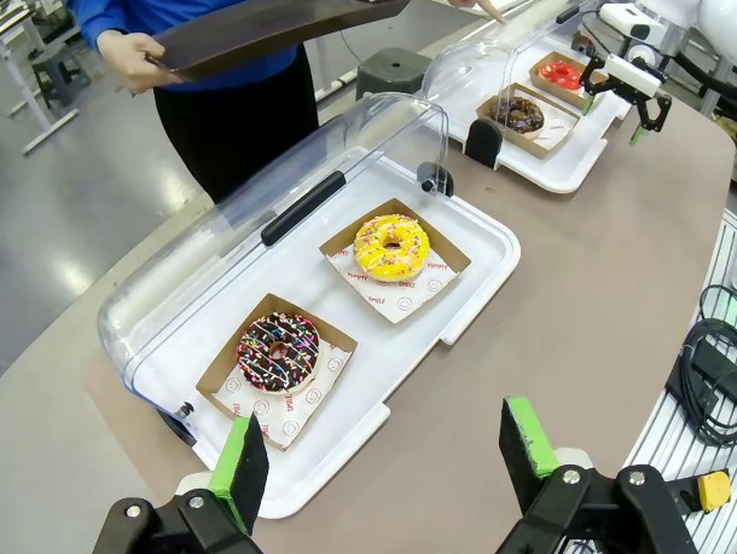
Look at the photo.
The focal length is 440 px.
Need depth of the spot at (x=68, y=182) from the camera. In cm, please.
~201.5 cm

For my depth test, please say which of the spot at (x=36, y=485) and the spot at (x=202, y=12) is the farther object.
the spot at (x=36, y=485)

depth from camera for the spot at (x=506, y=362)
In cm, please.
~48.6 cm

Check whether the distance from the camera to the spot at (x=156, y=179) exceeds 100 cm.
yes

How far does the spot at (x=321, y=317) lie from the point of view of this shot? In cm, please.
~52.1 cm

